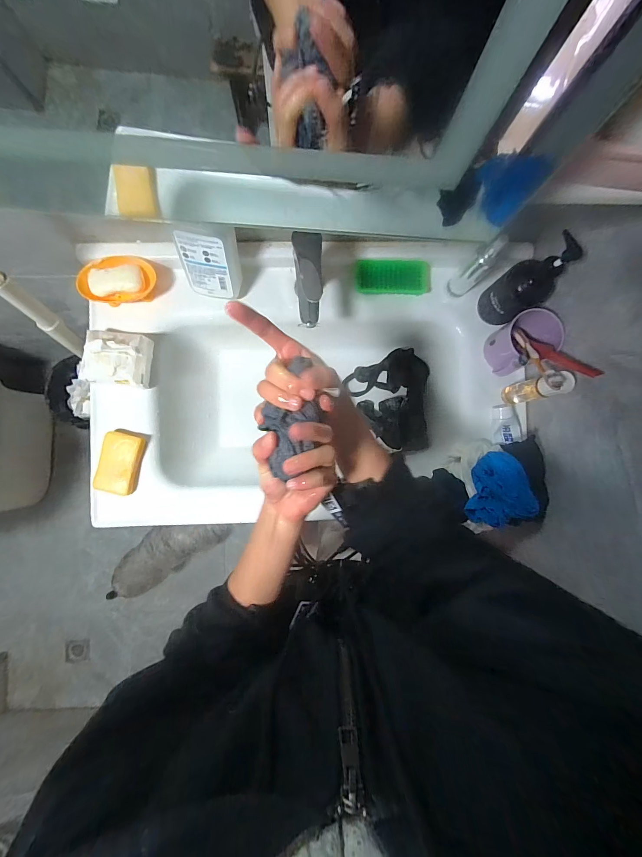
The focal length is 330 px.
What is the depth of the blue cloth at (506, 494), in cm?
55.8
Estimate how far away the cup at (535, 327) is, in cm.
57.3
